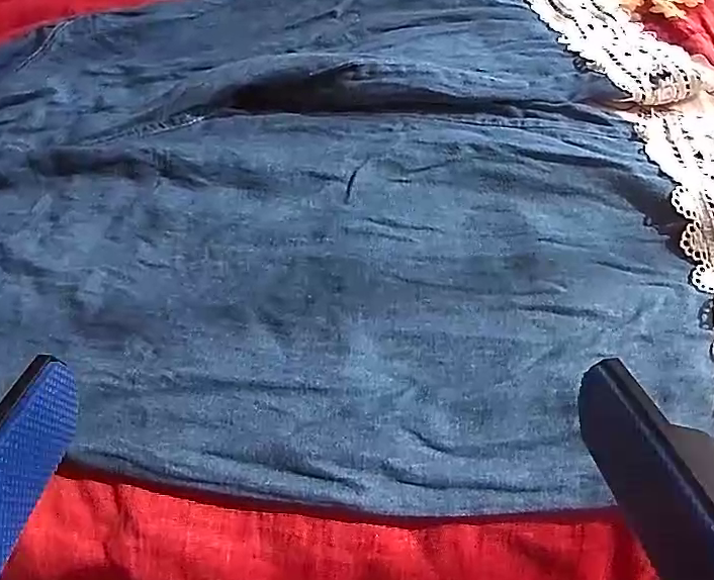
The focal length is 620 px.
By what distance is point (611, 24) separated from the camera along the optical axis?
37.1 cm

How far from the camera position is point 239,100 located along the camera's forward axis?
0.31 m

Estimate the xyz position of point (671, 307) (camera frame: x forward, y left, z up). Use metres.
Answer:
(0.229, -0.127, -0.011)

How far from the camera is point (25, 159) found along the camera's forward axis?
30.2cm

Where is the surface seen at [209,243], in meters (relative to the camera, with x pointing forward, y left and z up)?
(0.268, 0.065, 0.020)

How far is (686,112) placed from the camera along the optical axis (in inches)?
12.25

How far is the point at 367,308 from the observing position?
24.1 centimetres

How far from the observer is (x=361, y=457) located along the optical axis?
0.686 feet

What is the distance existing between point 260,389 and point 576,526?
0.417 ft

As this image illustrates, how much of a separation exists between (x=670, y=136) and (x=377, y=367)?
0.646ft

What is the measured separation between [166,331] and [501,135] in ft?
0.60

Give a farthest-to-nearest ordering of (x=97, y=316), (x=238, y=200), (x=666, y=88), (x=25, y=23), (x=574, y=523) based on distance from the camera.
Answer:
(x=25, y=23) > (x=666, y=88) > (x=238, y=200) > (x=97, y=316) > (x=574, y=523)

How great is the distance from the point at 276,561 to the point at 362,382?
2.92 inches

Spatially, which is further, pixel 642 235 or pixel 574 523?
pixel 642 235

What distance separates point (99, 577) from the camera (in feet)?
0.71

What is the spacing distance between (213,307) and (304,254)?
1.75 inches

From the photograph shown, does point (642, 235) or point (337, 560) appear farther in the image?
point (642, 235)

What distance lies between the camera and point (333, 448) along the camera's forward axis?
0.691 feet

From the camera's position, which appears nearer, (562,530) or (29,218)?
(562,530)

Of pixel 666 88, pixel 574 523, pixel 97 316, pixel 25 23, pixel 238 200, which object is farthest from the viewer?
pixel 25 23

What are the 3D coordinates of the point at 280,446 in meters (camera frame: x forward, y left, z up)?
(0.211, 0.026, -0.055)

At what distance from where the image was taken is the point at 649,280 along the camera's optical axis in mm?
239

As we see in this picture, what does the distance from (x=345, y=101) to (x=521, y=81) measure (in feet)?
0.33
